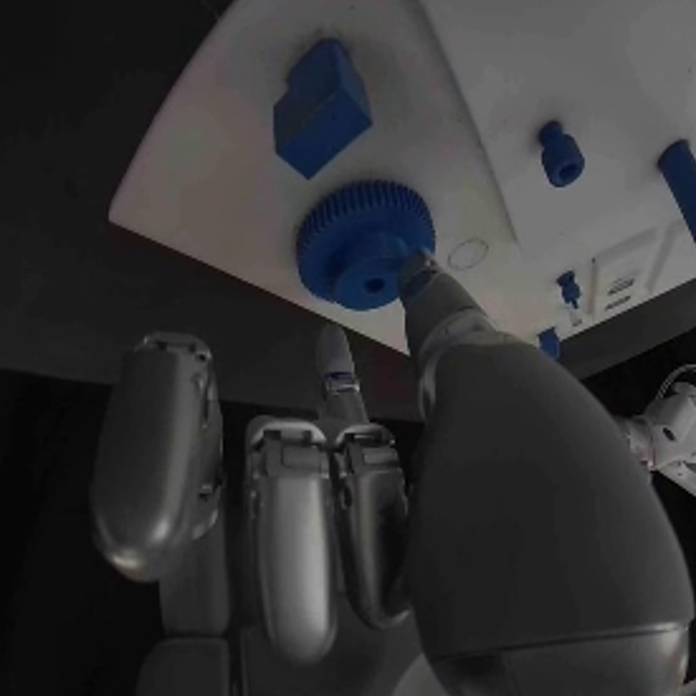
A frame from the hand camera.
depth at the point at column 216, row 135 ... 0.097 m
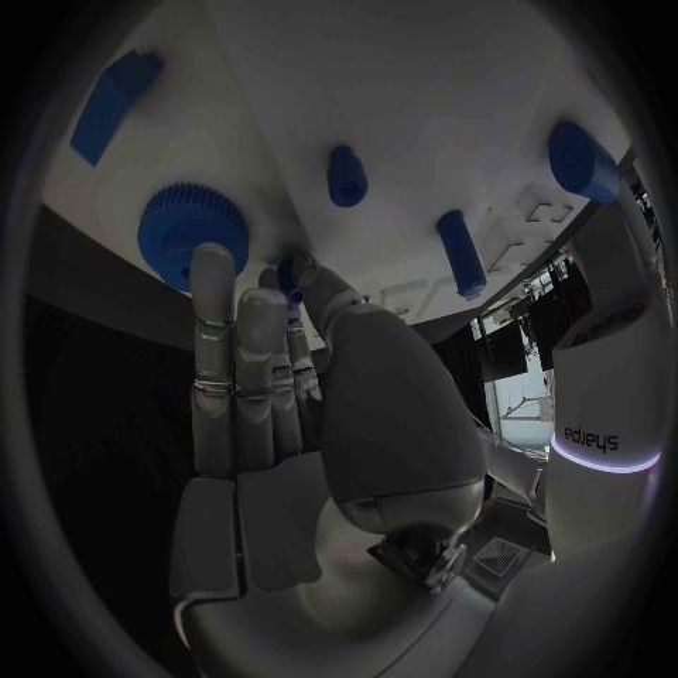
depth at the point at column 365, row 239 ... 0.099 m
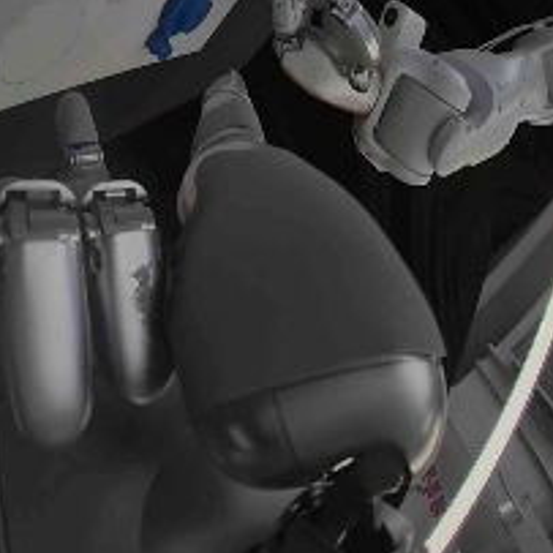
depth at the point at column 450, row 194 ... 1.481 m
